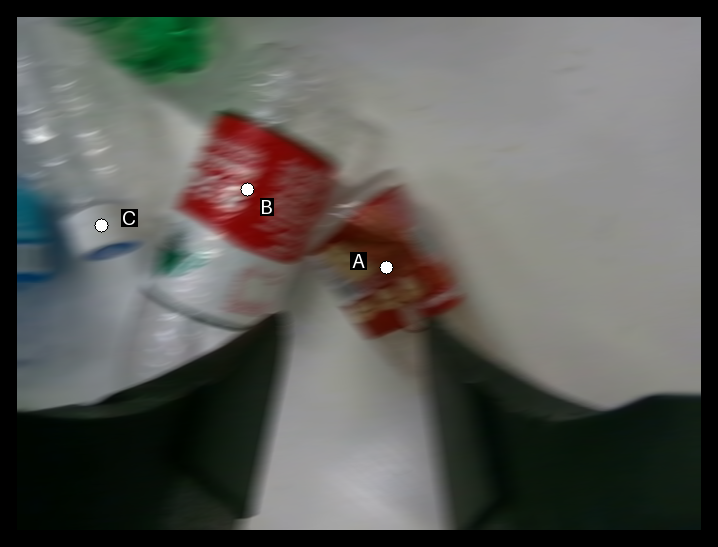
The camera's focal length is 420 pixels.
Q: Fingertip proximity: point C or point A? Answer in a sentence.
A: Point A, it's closer.
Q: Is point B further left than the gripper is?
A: Yep.
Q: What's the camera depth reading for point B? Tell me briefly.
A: Depth: 7.0 inches.
